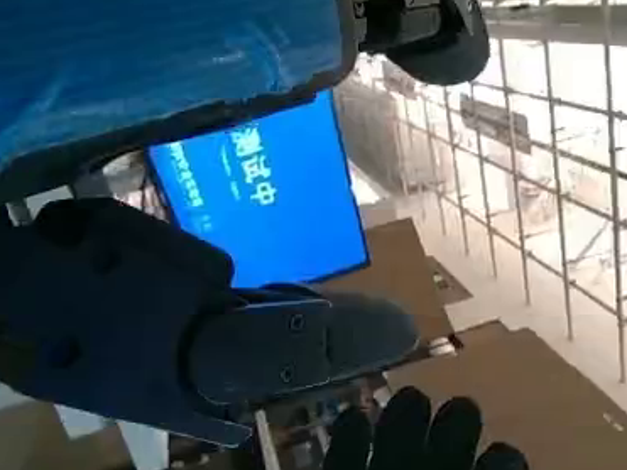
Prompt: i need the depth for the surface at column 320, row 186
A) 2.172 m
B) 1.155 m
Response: B

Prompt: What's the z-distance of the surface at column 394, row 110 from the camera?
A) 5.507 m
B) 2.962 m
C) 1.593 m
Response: A

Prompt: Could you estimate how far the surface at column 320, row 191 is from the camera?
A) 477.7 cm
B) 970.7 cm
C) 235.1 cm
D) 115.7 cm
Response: D

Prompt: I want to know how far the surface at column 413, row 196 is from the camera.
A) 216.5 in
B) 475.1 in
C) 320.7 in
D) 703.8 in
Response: A

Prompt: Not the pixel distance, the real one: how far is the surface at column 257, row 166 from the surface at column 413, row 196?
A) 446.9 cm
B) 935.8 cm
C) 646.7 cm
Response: A

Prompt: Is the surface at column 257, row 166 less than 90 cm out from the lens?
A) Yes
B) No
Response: B

